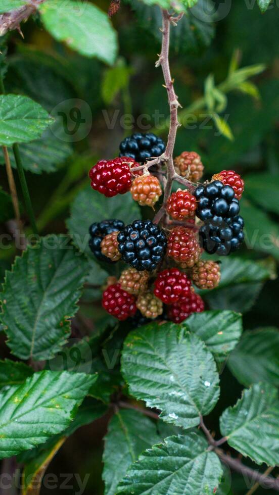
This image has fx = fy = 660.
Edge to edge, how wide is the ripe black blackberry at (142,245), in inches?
0.7
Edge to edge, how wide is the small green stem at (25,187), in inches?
0.1
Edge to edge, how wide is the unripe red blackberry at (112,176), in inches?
0.5
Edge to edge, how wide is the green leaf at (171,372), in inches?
1.3
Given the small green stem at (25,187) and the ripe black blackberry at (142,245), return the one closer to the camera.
ripe black blackberry
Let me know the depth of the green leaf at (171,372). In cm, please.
26.3
